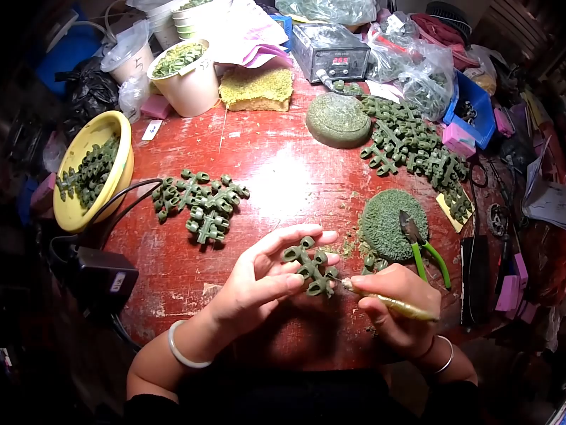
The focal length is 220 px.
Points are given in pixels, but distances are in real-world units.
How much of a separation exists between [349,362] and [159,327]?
0.30m

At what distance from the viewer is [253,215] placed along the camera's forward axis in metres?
0.31

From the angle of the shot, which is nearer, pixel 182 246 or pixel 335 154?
pixel 182 246

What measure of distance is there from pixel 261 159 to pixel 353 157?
14.8 centimetres

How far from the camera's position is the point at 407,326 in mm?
158

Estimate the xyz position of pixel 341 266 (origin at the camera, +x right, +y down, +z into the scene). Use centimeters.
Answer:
(8.0, 7.5, 28.8)

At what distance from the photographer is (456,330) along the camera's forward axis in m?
0.24

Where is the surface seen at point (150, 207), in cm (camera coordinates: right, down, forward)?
(-22.6, -1.1, 32.1)

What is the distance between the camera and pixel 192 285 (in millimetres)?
289

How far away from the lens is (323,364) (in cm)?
25.1

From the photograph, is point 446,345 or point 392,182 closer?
point 446,345

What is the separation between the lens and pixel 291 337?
265 mm

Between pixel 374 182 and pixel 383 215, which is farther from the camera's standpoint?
pixel 374 182

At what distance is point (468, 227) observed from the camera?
0.29 m

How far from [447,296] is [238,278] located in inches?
12.99

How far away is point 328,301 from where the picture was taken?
27.8 centimetres

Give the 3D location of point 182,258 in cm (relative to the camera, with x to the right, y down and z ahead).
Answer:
(-15.3, 6.7, 30.0)

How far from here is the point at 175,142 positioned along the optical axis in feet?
1.15

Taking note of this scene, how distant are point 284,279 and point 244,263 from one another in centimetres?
5.4

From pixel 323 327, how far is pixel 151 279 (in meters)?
0.27

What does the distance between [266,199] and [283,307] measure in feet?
0.51
